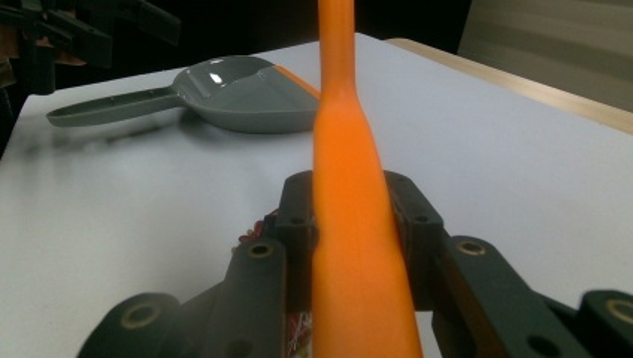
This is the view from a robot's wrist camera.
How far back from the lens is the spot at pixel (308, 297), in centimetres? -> 7.8
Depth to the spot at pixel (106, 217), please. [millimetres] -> 225
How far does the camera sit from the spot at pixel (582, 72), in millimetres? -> 1137
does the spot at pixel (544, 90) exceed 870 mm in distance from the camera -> no
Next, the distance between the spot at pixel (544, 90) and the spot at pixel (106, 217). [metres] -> 0.495
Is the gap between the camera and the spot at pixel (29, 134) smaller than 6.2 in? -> no
